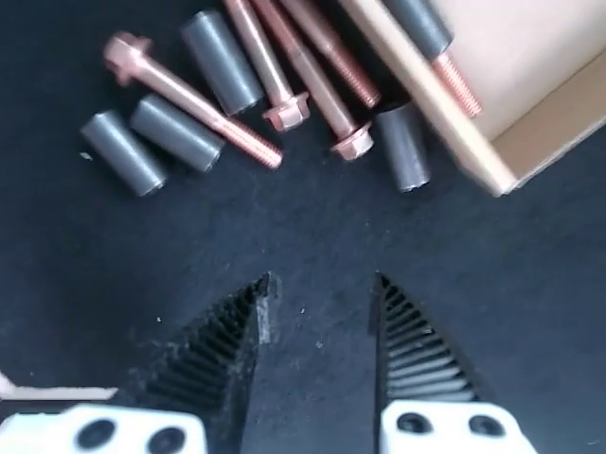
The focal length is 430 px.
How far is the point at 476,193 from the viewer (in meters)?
0.21

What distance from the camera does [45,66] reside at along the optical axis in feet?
0.59

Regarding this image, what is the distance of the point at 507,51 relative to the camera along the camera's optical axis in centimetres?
18.4

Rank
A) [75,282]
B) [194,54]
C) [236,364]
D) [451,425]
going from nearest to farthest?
[451,425] → [236,364] → [194,54] → [75,282]

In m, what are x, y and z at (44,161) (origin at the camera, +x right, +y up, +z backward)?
(-0.114, 0.027, -0.194)

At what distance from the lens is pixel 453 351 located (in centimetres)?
9.6

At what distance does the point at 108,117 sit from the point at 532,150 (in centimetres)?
17.2

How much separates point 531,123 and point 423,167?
1.95 inches

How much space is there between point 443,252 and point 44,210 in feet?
0.63

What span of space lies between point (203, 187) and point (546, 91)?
16.0 cm

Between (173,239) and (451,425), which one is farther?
(173,239)

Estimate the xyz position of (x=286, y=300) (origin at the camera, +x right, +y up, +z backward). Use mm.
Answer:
(-6, -41, -224)

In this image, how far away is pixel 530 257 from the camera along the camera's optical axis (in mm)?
220

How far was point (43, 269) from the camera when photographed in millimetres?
211

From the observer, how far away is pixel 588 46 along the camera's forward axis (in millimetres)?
186

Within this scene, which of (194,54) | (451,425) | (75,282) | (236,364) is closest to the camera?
(451,425)

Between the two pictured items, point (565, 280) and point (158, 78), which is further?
point (565, 280)

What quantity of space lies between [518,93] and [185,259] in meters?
0.17

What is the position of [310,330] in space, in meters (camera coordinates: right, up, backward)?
(0.006, -0.059, -0.231)

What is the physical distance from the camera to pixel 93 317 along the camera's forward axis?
221 mm

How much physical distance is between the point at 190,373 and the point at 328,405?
0.18 m

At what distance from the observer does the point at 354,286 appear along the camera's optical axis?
222 millimetres
